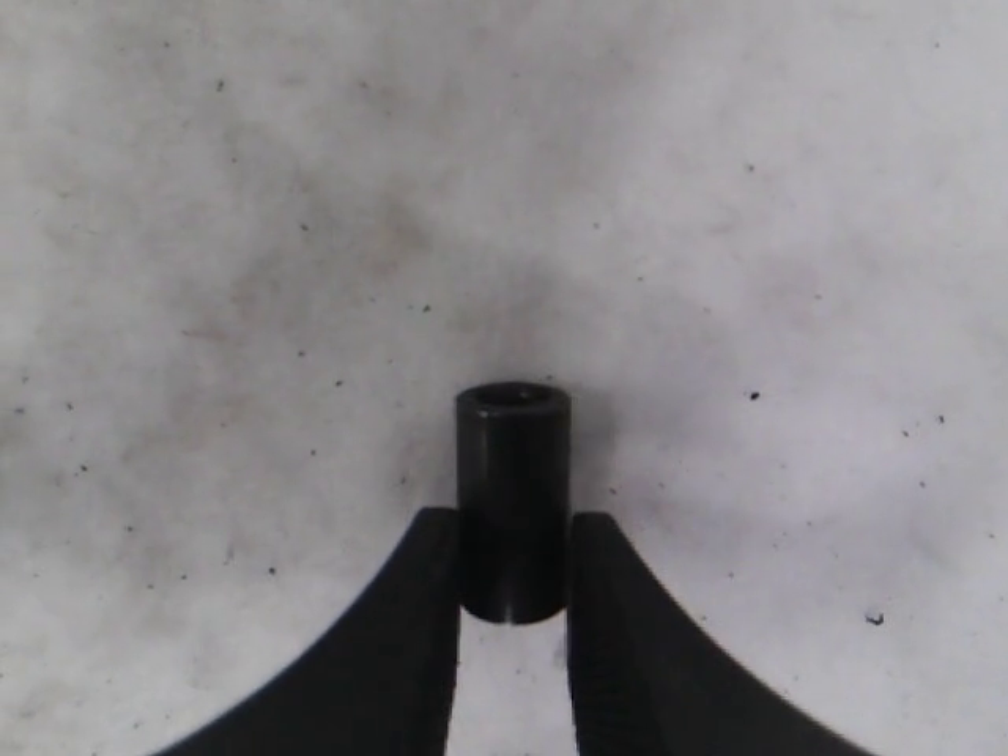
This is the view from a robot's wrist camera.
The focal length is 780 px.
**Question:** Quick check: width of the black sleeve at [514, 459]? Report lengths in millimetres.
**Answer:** 17 mm

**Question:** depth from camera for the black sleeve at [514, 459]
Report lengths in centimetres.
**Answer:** 11.1 cm

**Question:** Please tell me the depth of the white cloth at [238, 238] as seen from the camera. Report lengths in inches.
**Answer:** 4.8 in

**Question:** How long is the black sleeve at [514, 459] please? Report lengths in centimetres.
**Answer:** 3.6 cm

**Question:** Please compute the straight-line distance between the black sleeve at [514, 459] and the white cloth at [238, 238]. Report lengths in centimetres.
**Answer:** 5.6 cm

